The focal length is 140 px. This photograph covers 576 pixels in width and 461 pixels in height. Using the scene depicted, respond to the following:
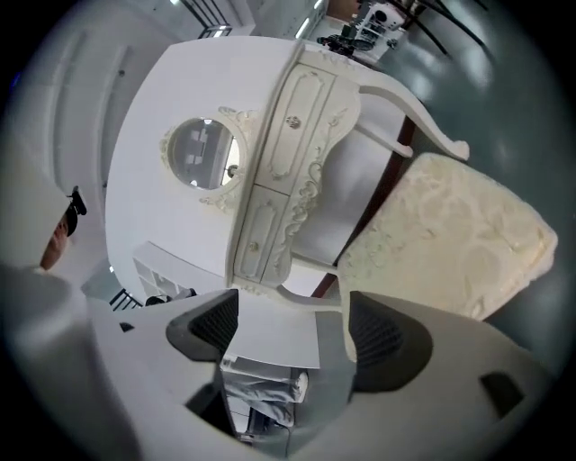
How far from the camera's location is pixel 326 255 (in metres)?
1.009

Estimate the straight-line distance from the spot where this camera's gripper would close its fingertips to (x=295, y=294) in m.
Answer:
0.634

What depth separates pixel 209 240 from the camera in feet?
3.267

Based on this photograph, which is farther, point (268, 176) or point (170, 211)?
point (170, 211)

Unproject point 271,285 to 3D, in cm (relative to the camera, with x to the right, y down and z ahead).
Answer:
(-8.1, 24.1, 55.2)

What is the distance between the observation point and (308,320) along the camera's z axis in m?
1.116

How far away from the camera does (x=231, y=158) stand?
73.1 centimetres

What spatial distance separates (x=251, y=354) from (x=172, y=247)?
3.807 feet

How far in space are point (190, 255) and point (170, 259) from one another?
24.3 centimetres

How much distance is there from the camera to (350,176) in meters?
0.760

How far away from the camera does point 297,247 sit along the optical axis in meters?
0.989

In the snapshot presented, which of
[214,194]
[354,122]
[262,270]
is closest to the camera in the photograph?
[354,122]

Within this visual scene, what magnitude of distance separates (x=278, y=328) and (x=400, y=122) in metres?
1.660

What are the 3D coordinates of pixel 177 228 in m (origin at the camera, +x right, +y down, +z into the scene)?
(-0.956, -0.009, 0.966)

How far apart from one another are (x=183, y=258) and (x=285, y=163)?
1.369 metres

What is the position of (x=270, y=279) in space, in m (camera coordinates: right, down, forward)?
(-0.081, 0.205, 0.532)

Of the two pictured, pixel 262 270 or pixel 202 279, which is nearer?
pixel 262 270

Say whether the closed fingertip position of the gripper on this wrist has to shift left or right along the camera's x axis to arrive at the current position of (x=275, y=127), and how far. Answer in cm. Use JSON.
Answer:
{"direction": "left", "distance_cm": 3.2}

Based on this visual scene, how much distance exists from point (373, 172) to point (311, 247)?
25.81 inches

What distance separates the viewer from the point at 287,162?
36.5 centimetres

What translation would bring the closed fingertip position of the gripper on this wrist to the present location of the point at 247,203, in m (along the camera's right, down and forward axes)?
(-0.131, -0.137, 0.314)

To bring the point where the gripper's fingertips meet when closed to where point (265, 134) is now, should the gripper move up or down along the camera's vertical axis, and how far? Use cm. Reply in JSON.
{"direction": "up", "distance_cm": 31.0}

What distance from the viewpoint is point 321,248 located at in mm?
987

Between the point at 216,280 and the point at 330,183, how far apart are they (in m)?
1.232

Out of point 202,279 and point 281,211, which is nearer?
point 281,211

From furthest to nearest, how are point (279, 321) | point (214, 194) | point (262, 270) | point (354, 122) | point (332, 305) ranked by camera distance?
point (279, 321) > point (214, 194) > point (332, 305) > point (262, 270) > point (354, 122)

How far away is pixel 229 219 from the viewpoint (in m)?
0.899
